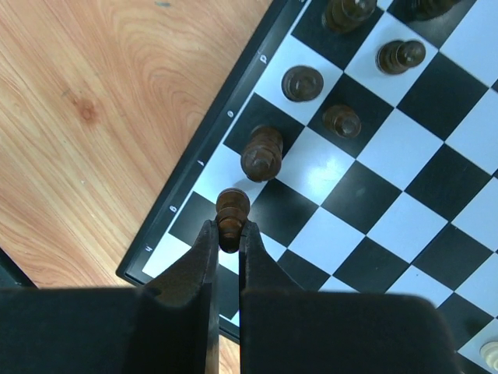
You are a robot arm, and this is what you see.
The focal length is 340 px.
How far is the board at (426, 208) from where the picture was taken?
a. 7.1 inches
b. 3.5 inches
a. 7.1 inches
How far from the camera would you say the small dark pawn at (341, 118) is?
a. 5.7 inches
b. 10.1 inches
a. 5.7 inches
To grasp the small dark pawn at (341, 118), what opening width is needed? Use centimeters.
1.3 centimeters.
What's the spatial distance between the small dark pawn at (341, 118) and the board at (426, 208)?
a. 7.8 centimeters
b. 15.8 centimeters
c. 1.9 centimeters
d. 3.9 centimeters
a. 7.8 centimeters
